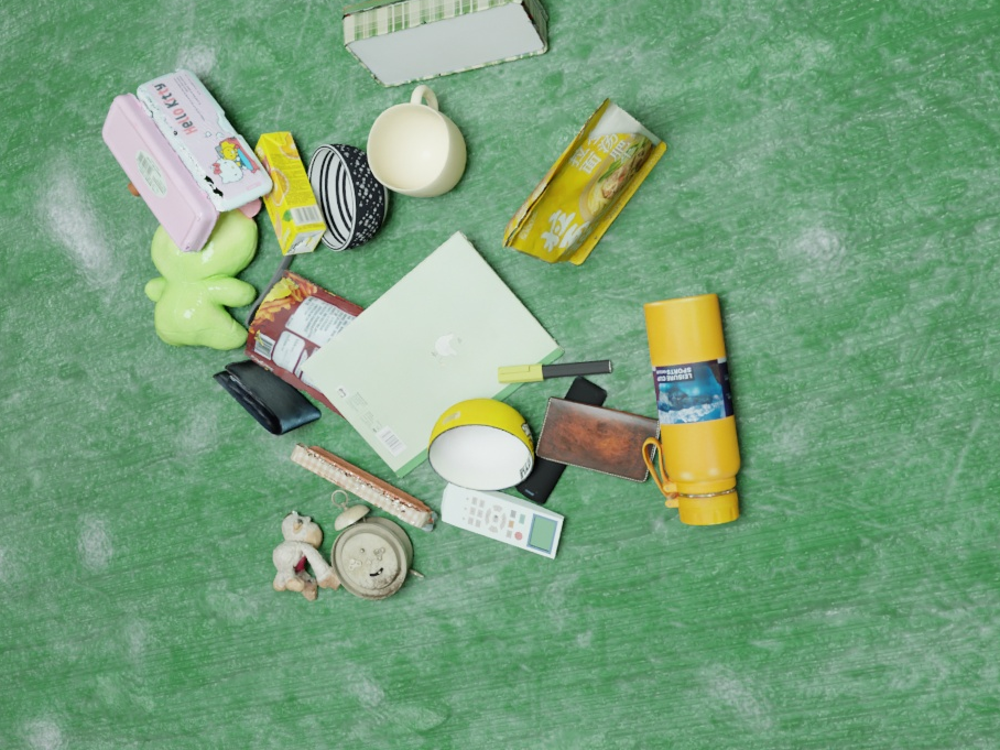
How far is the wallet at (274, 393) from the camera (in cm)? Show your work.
Opposite edges: (232, 363), (300, 427)
True size ~ 11.2 cm
Size in the image = sqrt((300 - 232)**2 + (427 - 363)**2) = 93 px
Focal length ~ 1010 px
Distance = focal length * true size / size in the image = 1010 * 11.2 / 93 = 121.6 cm
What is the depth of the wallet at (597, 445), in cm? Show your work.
Opposite edges: (547, 407), (658, 433)
True size ~ 12.4 cm
Size in the image = sqrt((658 - 547)**2 + (433 - 407)**2) = 114 px
Distance = focal length * true size / size in the image = 1010 * 12.4 / 114 = 109.9 cm
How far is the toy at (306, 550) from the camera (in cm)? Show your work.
Opposite edges: (307, 515), (307, 599)
True size ~ 10.2 cm
Size in the image = 599 - 515 = 84 px
Distance = focal length * true size / size in the image = 1010 * 10.2 / 84 = 122.6 cm
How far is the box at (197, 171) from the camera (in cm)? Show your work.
Opposite edges: (114, 99), (211, 233)
True size ~ 19.1 cm
Size in the image = sqrt((211 - 114)**2 + (233 - 99)**2) = 165 px
Distance = focal length * true size / size in the image = 1010 * 19.1 / 165 = 116.9 cm
